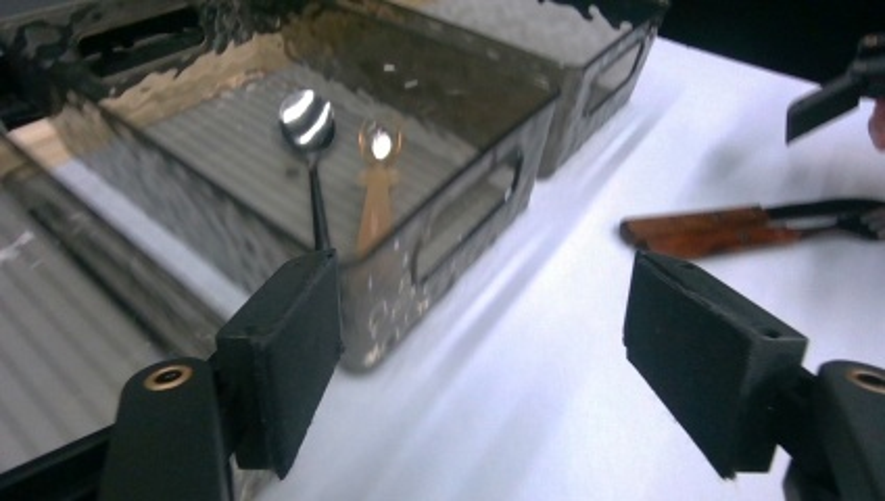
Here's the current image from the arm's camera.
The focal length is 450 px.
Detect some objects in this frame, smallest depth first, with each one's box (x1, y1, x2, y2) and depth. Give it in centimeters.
- gray plastic basket: [0, 136, 221, 474]; 20.7 cm
- gray plastic basket: [346, 0, 668, 177]; 25.3 cm
- wooden handled utensil: [620, 198, 885, 259]; 26.1 cm
- gray plastic basket: [13, 2, 557, 369]; 32.2 cm

